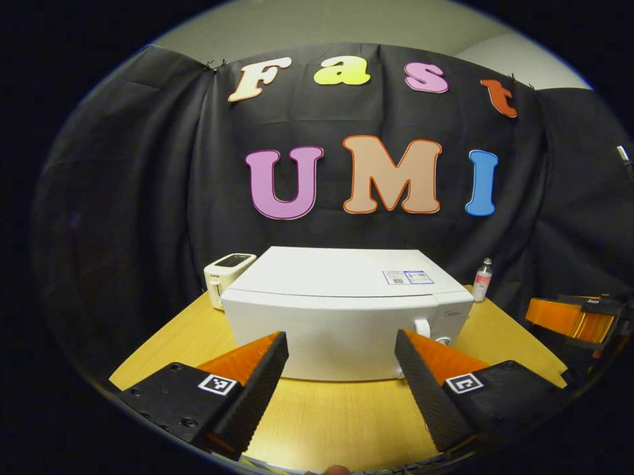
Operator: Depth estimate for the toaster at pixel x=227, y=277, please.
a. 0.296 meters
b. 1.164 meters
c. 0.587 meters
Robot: c
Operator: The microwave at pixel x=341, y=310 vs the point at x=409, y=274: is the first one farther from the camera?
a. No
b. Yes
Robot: a
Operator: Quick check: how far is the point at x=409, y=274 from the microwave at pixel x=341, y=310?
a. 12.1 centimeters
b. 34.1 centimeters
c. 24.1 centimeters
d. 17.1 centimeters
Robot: d
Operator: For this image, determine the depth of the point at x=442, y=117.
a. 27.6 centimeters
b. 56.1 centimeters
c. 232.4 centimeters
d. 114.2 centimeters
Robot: b
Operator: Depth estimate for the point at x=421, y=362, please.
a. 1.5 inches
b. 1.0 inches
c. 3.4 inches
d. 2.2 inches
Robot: c
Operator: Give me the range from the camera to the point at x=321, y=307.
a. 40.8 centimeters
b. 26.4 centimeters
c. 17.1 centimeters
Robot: b
